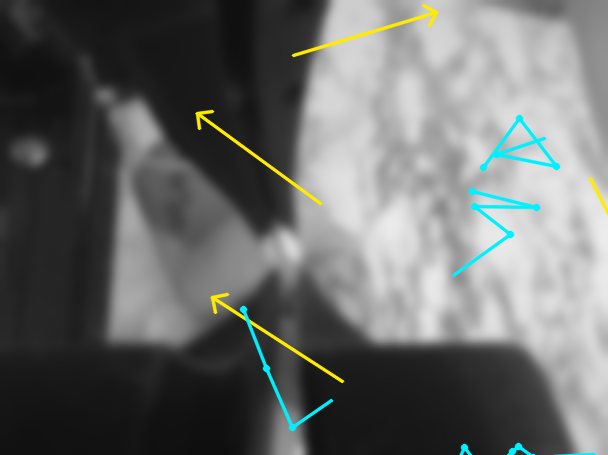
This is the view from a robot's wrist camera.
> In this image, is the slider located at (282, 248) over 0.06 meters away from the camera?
Yes
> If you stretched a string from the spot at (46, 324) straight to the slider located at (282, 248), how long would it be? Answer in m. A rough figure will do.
0.30 meters
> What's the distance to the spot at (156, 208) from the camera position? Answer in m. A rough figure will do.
0.26 meters
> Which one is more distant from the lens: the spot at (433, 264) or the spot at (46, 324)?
The spot at (433, 264)
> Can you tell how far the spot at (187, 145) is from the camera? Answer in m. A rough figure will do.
0.12 meters
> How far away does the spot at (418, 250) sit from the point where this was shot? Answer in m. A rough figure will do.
0.46 meters
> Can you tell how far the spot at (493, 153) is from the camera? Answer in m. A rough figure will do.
0.53 meters
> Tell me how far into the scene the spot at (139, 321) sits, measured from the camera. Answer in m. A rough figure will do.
0.35 meters
